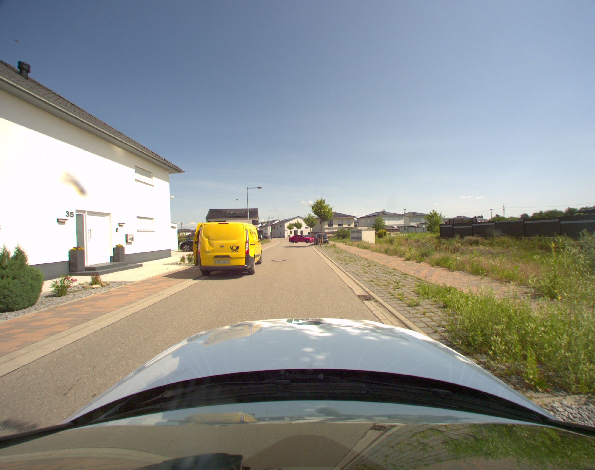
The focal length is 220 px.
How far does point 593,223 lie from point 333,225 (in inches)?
1954

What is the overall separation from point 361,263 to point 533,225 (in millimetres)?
23076

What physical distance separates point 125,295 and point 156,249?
337 inches

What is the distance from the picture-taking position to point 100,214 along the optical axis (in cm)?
975

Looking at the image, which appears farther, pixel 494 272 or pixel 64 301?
pixel 494 272

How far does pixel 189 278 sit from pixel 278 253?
10308mm

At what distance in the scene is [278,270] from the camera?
9429 mm

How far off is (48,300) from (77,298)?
587 mm

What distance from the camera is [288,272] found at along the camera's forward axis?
8955 mm

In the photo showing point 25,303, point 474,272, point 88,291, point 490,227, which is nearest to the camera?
point 25,303

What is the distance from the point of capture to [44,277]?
16.8ft

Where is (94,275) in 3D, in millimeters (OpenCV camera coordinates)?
(-7530, 1523, 8108)

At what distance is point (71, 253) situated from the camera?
8.16m

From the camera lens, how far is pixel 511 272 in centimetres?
585

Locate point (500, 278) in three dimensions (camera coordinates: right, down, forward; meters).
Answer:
(5.42, 1.20, 6.08)

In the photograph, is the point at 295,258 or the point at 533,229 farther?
the point at 533,229

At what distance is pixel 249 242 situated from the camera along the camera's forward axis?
26.3 ft

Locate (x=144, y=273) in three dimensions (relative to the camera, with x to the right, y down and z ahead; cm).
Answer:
(-613, 155, 870)

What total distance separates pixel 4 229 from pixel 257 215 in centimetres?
5603

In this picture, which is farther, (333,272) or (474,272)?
(333,272)

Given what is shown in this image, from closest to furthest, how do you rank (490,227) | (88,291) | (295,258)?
(88,291)
(295,258)
(490,227)

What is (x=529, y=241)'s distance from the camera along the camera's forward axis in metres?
20.5

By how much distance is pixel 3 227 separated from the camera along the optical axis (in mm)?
6360
